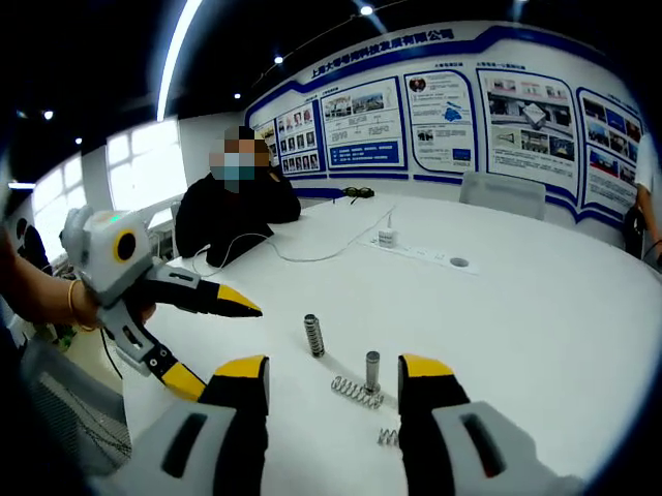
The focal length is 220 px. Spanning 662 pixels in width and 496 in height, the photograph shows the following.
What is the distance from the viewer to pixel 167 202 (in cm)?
335.1

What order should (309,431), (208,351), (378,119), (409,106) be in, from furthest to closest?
(378,119), (409,106), (208,351), (309,431)

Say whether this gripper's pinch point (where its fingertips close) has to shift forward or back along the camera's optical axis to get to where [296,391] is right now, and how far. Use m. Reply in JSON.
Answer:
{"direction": "forward", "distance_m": 0.066}

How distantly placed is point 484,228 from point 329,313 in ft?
1.802

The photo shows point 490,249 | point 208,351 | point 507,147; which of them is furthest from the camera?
point 507,147

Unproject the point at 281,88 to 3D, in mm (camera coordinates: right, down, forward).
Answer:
(-884, -2809, 2776)

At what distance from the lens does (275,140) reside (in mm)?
3414

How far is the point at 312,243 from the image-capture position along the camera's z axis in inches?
22.15

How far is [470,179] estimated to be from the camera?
84.1 centimetres

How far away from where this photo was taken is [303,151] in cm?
307.1

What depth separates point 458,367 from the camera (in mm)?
187

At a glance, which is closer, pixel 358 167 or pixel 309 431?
pixel 309 431

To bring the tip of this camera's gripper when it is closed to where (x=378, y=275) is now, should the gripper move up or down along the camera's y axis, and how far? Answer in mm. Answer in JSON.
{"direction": "up", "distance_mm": 26}

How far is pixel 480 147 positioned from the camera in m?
1.452

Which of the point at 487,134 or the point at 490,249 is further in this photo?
the point at 487,134

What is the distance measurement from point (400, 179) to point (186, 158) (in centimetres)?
409.8

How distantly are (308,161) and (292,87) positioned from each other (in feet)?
4.387

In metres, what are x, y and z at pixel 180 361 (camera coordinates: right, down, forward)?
(-0.214, 0.147, 0.220)

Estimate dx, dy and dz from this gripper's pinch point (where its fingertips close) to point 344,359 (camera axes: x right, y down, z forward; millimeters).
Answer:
(8, 56, 102)

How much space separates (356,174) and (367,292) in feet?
8.330

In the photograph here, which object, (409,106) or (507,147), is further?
(409,106)

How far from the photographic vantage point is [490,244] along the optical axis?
0.444m

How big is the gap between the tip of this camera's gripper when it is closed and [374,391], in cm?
9.7

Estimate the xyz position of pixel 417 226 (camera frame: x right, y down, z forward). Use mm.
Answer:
(240, -84, 596)

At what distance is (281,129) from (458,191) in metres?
2.947

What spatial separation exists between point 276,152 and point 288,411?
13.311ft

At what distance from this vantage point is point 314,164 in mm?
3041
